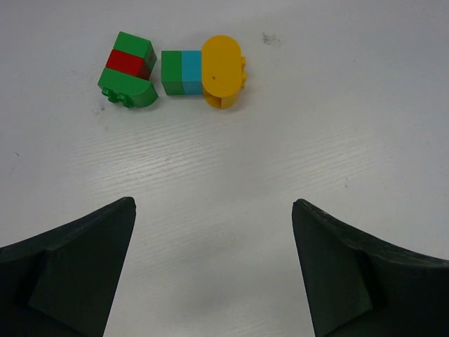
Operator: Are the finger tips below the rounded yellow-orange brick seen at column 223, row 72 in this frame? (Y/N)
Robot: Y.
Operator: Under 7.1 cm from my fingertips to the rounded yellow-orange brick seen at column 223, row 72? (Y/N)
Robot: N.
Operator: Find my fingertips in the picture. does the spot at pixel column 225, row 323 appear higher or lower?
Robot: Lower.
